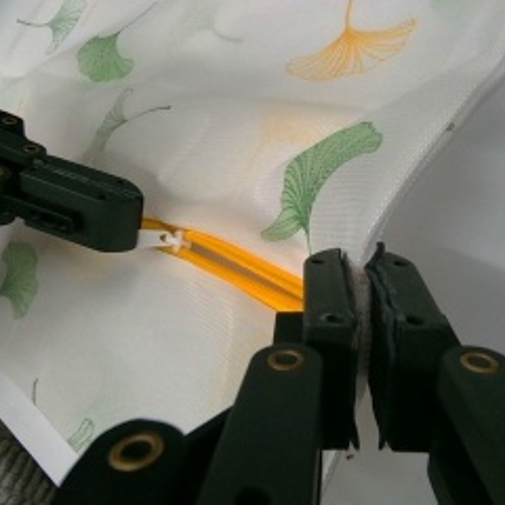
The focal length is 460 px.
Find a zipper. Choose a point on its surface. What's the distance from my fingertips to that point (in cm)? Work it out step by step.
Where the fingertips would meet: pixel (345, 278), depth ≈ 11.2 cm
Zipper: pixel (245, 266), depth ≈ 17.0 cm
Ahead = object depth − fingertip depth = 17.0 − 11.2 = 5.8 cm
Right of the fingertips ≈ -3.2 cm
Down from the fingertips ≈ -0.1 cm
Total distance = √(ahead² + right² + down²) = √(5.8² + (-3.2)² + (-0.1)²) = 6.6 cm
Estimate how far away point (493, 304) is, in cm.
13.1
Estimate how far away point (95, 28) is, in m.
0.311
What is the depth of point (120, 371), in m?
0.185
